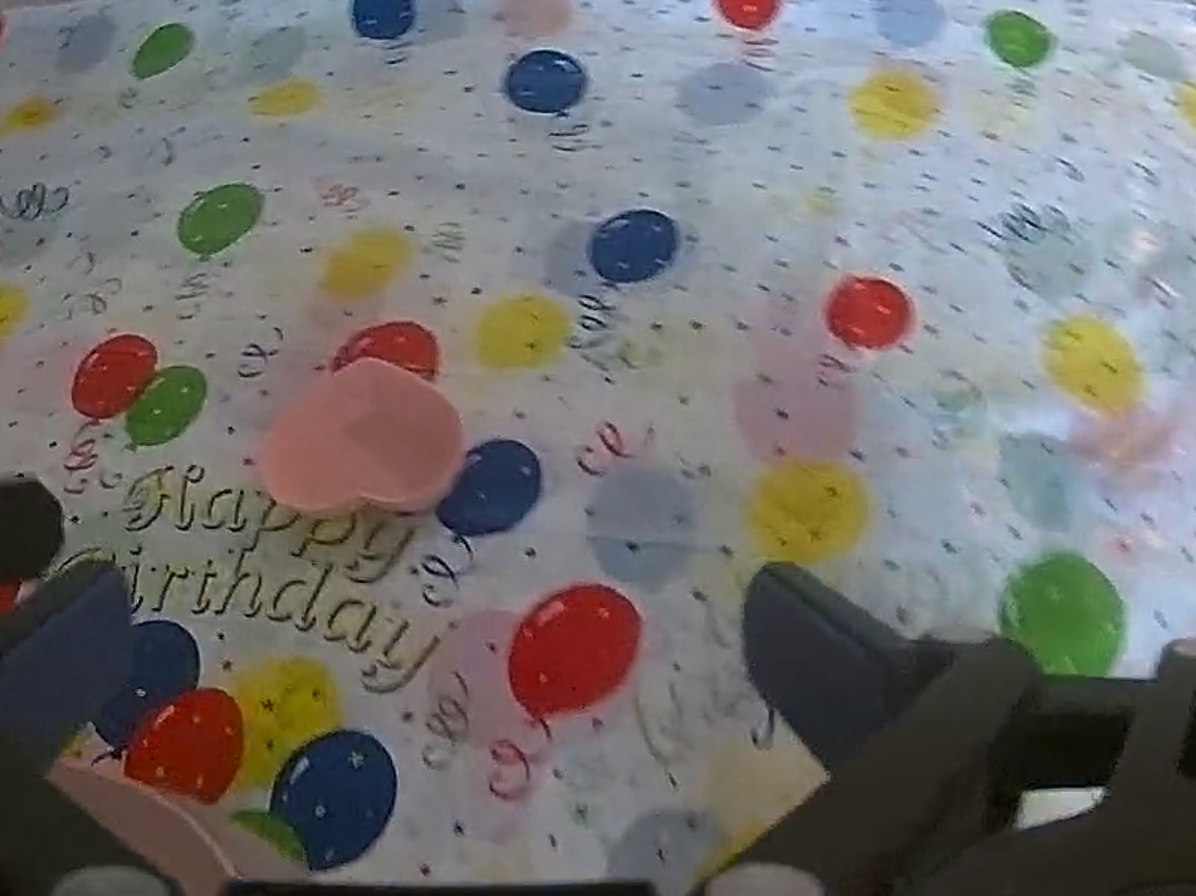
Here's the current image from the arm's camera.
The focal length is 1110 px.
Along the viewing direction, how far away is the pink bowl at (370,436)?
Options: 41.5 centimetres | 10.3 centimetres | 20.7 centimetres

41.5 centimetres

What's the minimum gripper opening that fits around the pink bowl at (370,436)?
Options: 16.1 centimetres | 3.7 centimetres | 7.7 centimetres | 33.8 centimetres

7.7 centimetres

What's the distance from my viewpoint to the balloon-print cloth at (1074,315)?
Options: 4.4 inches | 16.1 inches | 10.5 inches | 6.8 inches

16.1 inches

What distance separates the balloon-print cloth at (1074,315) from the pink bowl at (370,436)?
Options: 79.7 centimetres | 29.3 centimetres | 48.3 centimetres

29.3 centimetres

